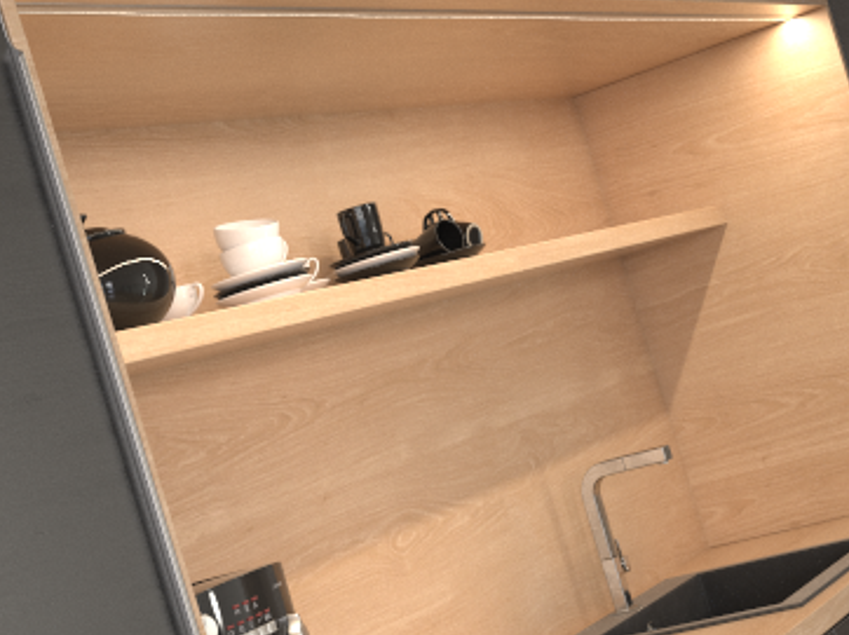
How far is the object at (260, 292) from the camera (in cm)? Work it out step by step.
Edges: (219, 306), (314, 278)
True span: about 14.2 cm
Apparent span = sqrt((314 - 219)^2 + (306 - 278)^2) = 99 px
Focal length: about 2080 px
Distance = focal length * true span / apparent span = 2080 * 14.2 / 99 = 298.3 cm
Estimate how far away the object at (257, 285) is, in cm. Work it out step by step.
Edges: (215, 296), (313, 274)
True span: about 14.5 cm
Apparent span = sqrt((313 - 215)^2 + (296 - 274)^2) = 100 px
Distance = focal length * true span / apparent span = 2080 * 14.5 / 100 = 301.6 cm
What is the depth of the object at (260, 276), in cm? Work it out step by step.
Edges: (214, 291), (319, 261)
True span: about 15.6 cm
Apparent span = sqrt((319 - 214)^2 + (291 - 261)^2) = 109 px
Distance = focal length * true span / apparent span = 2080 * 15.6 / 109 = 297.7 cm
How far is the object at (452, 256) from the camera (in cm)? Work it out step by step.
Edges: (419, 255), (482, 246)
True span: about 11.0 cm
Apparent span = sqrt((482 - 419)^2 + (255 - 246)^2) = 64 px
Distance = focal length * true span / apparent span = 2080 * 11.0 / 64 = 357.5 cm
